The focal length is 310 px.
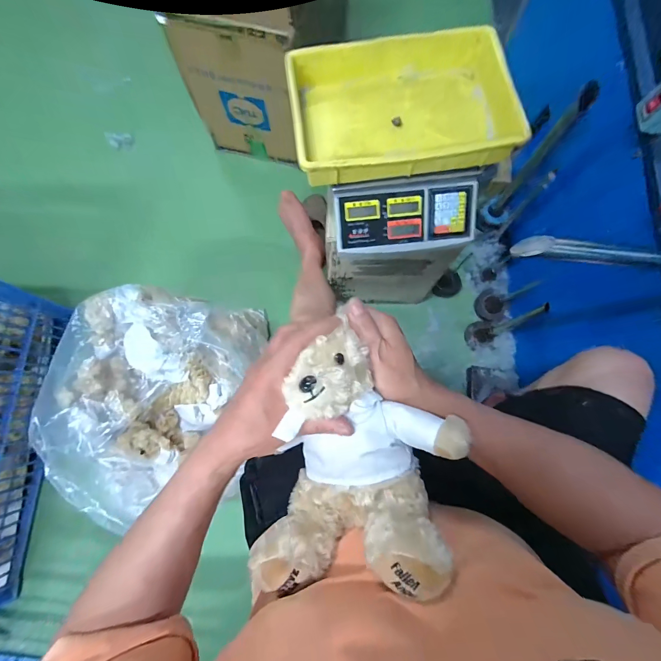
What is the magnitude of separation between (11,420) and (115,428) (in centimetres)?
42.7

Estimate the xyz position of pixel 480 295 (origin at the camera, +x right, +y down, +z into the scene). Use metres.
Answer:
(0.481, -0.112, 0.985)

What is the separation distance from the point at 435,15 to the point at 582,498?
6.194 ft

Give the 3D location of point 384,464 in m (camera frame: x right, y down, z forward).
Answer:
(0.051, 0.127, 0.292)

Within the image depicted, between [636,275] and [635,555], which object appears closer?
[635,555]

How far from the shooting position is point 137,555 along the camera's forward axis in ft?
0.890

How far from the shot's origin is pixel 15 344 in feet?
2.703

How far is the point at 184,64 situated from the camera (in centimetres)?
85.9

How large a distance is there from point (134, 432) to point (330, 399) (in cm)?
70.4

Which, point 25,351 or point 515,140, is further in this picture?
point 25,351

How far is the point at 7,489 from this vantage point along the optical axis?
32.02 inches

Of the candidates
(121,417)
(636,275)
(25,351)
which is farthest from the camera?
(25,351)

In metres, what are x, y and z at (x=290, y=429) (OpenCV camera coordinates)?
(-0.034, 0.085, 0.265)

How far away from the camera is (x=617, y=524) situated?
0.908ft

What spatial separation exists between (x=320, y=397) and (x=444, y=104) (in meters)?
0.583

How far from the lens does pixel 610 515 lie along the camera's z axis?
0.280 metres

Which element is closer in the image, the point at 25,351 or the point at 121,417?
the point at 121,417

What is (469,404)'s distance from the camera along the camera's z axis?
0.310 meters

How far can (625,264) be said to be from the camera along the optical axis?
580 millimetres

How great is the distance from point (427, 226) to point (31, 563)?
1.334m

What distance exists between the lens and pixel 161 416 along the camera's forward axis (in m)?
0.807

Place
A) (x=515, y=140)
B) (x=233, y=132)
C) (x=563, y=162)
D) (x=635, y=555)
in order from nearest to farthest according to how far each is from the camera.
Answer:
(x=635, y=555) → (x=515, y=140) → (x=563, y=162) → (x=233, y=132)

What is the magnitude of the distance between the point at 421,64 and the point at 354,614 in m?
0.805
